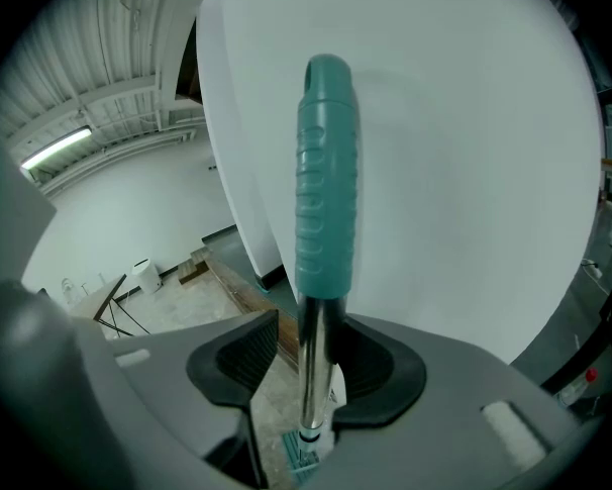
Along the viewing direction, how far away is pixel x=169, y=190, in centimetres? Roughly 231.1 cm.
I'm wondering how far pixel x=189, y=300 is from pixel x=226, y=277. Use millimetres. Roughly 936 mm.
